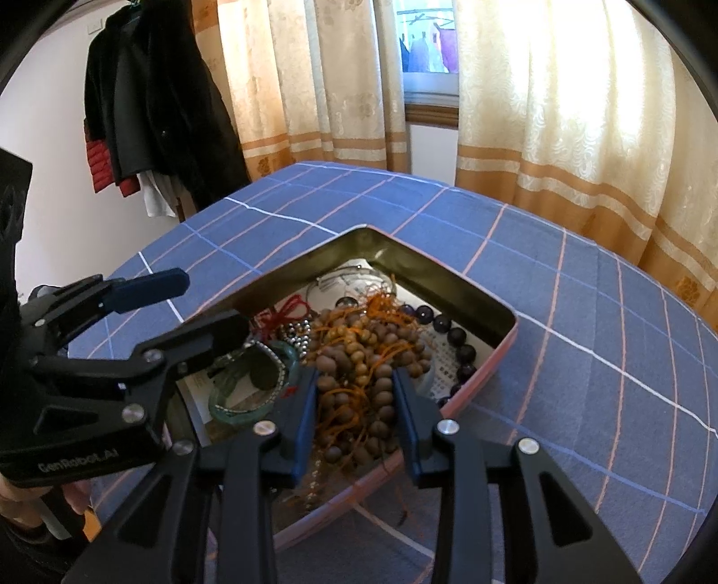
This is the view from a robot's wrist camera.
Of the surface at (x=155, y=211) and the surface at (x=431, y=244), the one with the larger depth is the surface at (x=155, y=211).
From where the picture was taken, the surface at (x=558, y=146) is about 0.40 meters away.
The camera sees the surface at (x=174, y=373) at a depth of 0.08 meters.
Measured from the camera, the surface at (x=532, y=108) is 0.36 meters away.
Looking at the surface at (x=456, y=115) and the surface at (x=419, y=298), the one further back is the surface at (x=456, y=115).
The direct distance between the surface at (x=155, y=211) and the surface at (x=456, y=115) works out to 1.05 meters.
